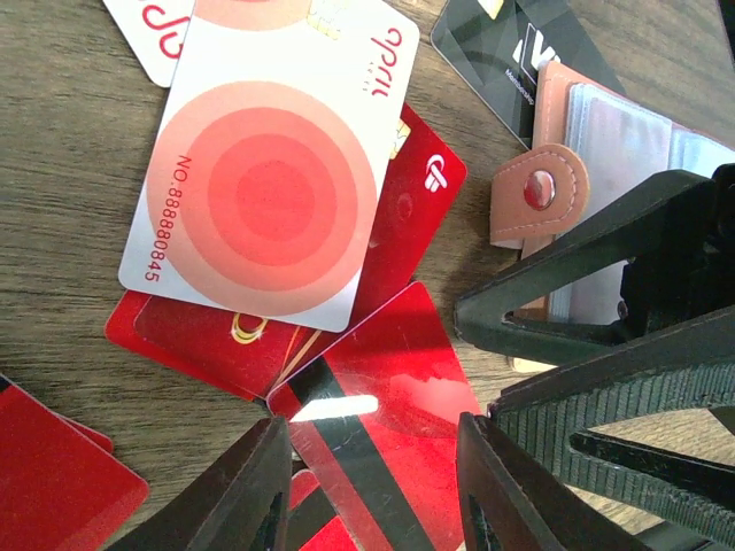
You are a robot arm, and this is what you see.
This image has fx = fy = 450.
<question>A person stands across from the camera looking straight at it. To that person, is the red card at (373, 408) on the left or right side of the white card at (256, 211)?</question>
<answer>Left</answer>
<question>If things can only be pushed rightward in the camera's view, which of the black card at (496, 43) or the red card at (373, 408) should be pushed to widen the gap between them?</question>
<answer>The black card</answer>
<question>Is it untrue that the white card at (256, 211) is not left of the black card at (496, 43)?</question>
<answer>Yes</answer>
